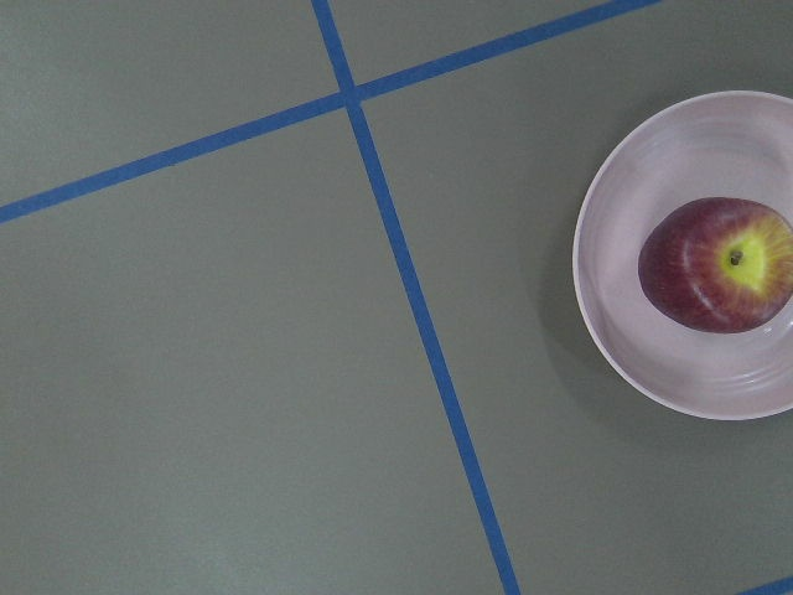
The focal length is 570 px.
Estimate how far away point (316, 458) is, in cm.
38.4
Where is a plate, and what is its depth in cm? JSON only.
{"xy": [722, 143], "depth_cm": 36.0}
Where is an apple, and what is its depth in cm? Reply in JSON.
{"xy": [716, 259], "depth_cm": 30.5}
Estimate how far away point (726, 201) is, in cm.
31.3
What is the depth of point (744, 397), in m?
0.362
